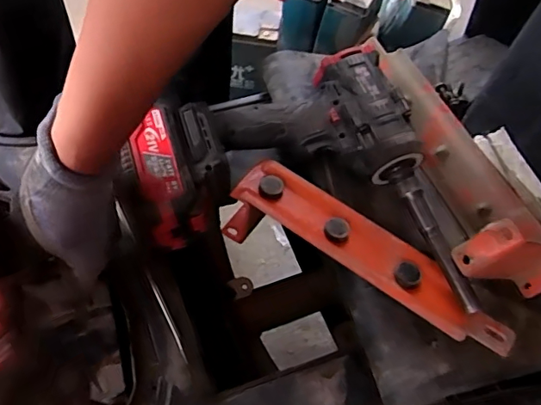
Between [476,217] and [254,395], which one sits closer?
[254,395]

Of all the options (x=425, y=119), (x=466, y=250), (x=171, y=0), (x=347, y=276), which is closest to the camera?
(x=171, y=0)

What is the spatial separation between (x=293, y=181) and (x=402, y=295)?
0.126 metres

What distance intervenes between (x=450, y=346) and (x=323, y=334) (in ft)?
1.275

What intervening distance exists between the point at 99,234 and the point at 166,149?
0.291 feet

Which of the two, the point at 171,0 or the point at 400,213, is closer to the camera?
the point at 171,0

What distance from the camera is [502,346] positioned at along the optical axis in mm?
370

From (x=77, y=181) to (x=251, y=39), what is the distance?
0.623 m

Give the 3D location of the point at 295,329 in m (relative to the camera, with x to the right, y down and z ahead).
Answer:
(0.036, 0.191, 0.760)

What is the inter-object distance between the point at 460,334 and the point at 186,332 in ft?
0.677

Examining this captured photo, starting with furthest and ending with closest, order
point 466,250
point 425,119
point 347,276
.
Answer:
point 425,119 > point 347,276 > point 466,250

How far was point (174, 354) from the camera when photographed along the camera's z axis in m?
0.395

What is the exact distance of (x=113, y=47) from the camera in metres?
0.281

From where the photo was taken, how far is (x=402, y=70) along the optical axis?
51.4 cm

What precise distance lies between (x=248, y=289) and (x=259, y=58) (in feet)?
1.828

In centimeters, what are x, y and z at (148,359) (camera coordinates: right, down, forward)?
(-9.7, 12.5, 39.4)

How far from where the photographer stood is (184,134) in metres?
0.417

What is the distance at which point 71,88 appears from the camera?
30.2cm

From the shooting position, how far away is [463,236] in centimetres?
45.8

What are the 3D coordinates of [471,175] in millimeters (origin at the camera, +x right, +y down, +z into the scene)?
(173, -23, 450)

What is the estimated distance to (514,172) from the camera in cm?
42.2

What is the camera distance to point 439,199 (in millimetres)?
477
